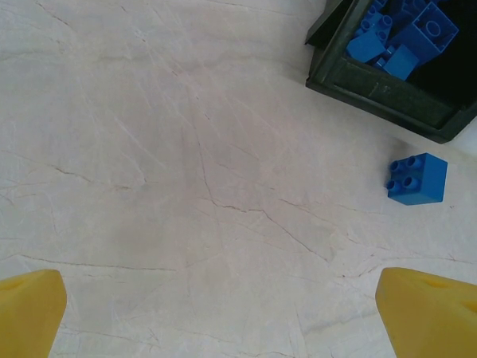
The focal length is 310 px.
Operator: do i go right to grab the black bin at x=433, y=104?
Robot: Yes.
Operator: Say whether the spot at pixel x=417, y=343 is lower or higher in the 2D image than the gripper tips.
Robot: In the 2D image, the spot at pixel x=417, y=343 appears lower than the gripper tips.
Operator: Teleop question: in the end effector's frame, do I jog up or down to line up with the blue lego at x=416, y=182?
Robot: In the tool frame, the vertical direction toward the blue lego at x=416, y=182 is down.
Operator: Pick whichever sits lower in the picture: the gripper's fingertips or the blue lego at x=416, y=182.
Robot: In the picture, the gripper's fingertips appear lower than the blue lego at x=416, y=182.
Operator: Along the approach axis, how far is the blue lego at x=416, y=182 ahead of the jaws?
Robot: The approach depth from the fingertips to the blue lego at x=416, y=182 is about 12.5 cm.
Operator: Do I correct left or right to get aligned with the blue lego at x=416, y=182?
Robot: With the gripper as reference, the blue lego at x=416, y=182 sits to the right.
